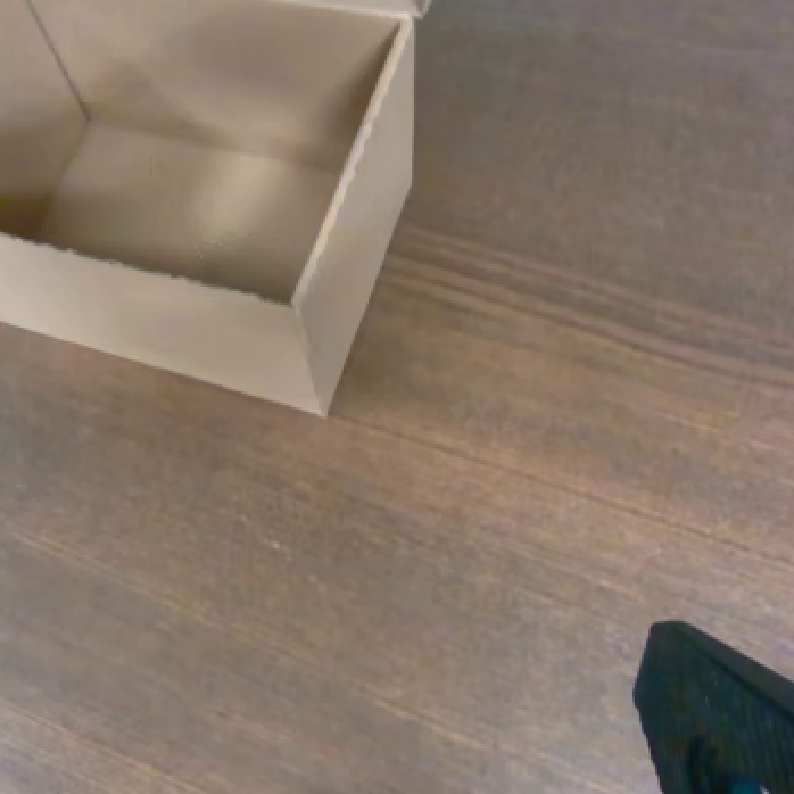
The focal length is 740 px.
(1) Is the box near x=137, y=176 higher or lower than the gripper's aim point in the wrist camera, and by what distance?
Solution: 0.6 centimetres up
(2) How far forward of the tool tip is the box near x=137, y=176, along the tool axis?
Solution: 33.9 centimetres
(3) how much to nudge the hand left or right for the box near x=137, y=176
Solution: 8.5 centimetres to the left
